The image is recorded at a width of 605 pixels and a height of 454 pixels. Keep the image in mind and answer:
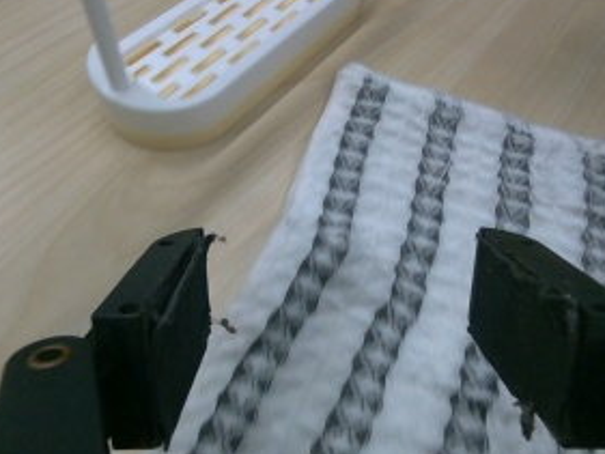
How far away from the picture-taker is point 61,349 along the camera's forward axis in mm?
66

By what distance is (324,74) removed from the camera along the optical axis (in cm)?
23.6

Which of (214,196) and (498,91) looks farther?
(498,91)

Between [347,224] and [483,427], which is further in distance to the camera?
[347,224]

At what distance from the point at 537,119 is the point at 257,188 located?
143mm

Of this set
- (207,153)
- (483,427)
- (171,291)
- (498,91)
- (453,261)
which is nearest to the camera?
(171,291)

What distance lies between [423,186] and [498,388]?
8.6cm

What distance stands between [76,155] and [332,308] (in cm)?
12.7

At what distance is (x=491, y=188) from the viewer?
0.20m

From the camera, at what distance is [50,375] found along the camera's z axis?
6.1 cm

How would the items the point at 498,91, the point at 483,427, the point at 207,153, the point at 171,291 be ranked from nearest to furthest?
the point at 171,291 < the point at 483,427 < the point at 207,153 < the point at 498,91

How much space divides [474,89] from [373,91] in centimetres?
5.5

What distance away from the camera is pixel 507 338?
0.274 ft

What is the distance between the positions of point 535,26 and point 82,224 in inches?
10.36

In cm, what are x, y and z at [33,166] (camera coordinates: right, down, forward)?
(-11.3, -2.5, 19.5)

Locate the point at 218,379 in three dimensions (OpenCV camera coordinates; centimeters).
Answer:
(-2.8, 5.1, 15.5)

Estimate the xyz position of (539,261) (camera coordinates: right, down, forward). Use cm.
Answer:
(4.2, 0.6, 8.2)

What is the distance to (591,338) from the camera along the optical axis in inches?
2.58

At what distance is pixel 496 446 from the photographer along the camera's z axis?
0.15 metres

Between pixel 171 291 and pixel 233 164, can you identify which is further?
pixel 233 164

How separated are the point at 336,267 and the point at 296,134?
69mm

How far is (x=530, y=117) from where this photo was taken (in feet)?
0.75

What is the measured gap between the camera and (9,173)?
7.59 inches
